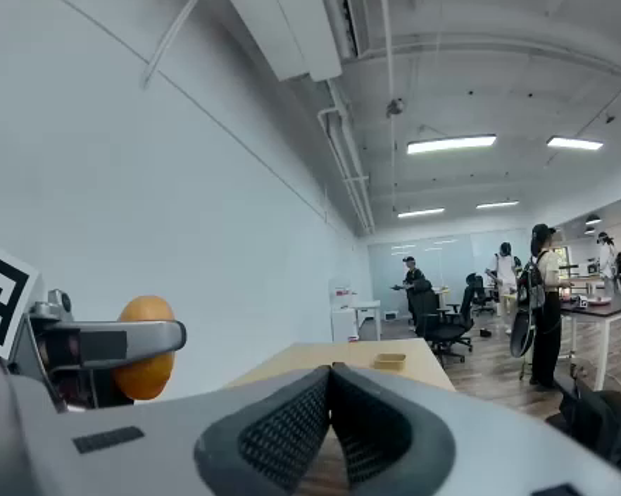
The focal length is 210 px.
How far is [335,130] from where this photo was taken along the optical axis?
201.0 centimetres

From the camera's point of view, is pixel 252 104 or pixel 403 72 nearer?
pixel 252 104

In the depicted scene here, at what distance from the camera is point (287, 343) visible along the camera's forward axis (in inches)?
59.67

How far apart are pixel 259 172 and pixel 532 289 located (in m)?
2.29

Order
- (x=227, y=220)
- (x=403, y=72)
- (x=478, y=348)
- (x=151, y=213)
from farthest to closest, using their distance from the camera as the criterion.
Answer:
(x=478, y=348), (x=403, y=72), (x=227, y=220), (x=151, y=213)

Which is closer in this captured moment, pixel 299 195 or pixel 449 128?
pixel 299 195

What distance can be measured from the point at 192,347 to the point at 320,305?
5.617ft

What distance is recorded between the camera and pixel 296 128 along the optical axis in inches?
88.27

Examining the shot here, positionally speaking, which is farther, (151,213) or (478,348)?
(478,348)

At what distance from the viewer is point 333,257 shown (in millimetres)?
3126

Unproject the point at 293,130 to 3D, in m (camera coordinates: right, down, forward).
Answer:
(-0.200, -1.267, 2.162)

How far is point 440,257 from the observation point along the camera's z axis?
15.906 feet

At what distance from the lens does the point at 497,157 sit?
3.32m

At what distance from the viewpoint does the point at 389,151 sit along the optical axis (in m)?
3.64

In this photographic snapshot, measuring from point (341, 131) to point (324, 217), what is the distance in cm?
115.5

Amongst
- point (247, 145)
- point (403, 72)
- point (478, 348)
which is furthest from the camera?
point (478, 348)

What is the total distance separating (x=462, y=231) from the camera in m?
4.69

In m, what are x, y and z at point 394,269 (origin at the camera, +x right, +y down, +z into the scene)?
(2.198, 0.564, 5.263)

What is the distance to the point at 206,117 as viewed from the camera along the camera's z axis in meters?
0.96

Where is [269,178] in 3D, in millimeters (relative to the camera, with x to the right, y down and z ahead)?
(-313, -527, 1585)

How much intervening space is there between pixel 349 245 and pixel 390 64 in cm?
356.4

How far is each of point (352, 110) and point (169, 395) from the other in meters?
3.34

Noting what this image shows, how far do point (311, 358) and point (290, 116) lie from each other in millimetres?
2282
